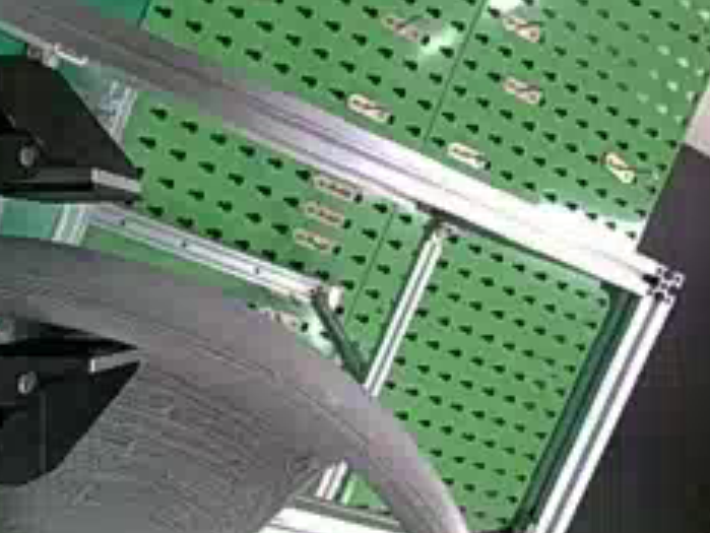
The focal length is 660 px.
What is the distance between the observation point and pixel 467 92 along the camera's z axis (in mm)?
1171

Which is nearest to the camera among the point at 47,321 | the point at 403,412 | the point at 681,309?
the point at 47,321

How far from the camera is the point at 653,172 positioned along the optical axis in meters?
1.272

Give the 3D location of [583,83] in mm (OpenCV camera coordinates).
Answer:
(433, -345, 1210)

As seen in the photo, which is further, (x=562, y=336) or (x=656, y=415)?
(x=656, y=415)

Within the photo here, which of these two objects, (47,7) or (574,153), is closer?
(47,7)

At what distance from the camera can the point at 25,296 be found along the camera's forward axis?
0.490 feet

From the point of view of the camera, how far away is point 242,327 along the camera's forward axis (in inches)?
6.34

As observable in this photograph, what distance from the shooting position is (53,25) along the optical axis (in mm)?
283

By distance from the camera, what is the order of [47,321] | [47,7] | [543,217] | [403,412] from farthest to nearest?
[403,412] > [543,217] > [47,7] > [47,321]

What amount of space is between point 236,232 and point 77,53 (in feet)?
2.802

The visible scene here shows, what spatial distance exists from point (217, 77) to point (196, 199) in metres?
0.843

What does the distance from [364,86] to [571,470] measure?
880 millimetres

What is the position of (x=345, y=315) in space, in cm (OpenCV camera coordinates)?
(-1.4, 8.8, 120.2)

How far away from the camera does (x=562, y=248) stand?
1.134ft

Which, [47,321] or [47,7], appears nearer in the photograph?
[47,321]

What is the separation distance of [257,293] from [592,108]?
71.6 cm

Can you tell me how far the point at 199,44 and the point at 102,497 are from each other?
1.005m

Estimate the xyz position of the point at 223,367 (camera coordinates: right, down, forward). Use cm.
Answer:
(-3.0, 2.4, 15.8)

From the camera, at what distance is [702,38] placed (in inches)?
48.85

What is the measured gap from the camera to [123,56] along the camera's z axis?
0.291 m

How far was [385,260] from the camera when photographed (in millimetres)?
1198

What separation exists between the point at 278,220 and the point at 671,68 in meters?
0.816
